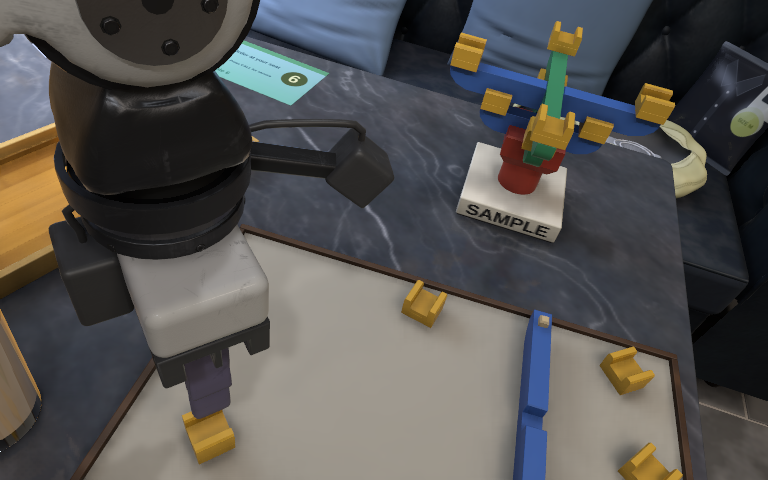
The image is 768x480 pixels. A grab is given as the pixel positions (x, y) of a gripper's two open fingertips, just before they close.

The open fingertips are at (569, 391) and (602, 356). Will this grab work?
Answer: No

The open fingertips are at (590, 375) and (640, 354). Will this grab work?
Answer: Yes

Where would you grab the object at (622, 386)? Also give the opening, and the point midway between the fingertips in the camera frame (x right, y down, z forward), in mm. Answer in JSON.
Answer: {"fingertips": [[601, 381], [645, 367]], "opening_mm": 49, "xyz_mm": [206, 115, 474]}

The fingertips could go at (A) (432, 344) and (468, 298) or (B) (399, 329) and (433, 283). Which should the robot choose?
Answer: B

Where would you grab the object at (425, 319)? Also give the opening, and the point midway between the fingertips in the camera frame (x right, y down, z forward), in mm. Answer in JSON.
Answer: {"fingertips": [[397, 294], [449, 321]], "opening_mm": 52, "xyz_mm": [35, 61, 493]}

